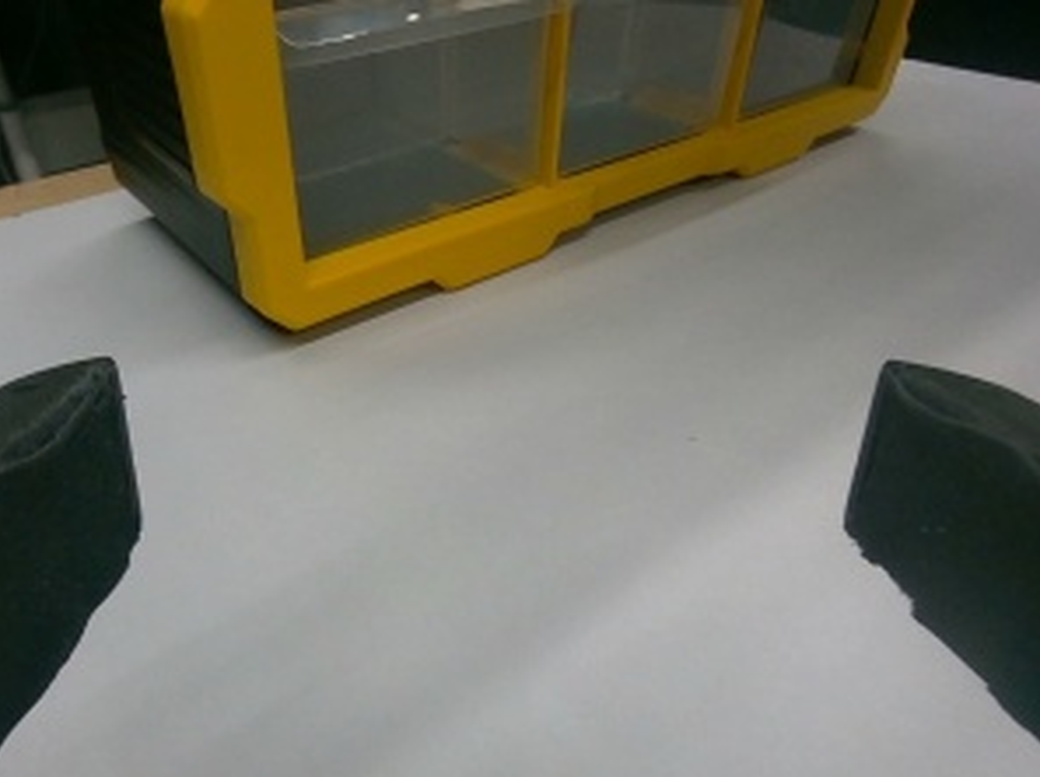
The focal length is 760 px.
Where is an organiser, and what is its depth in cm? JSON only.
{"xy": [365, 148], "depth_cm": 26.1}
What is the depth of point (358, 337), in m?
0.274
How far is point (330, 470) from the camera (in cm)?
21.9
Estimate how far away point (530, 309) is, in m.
0.289
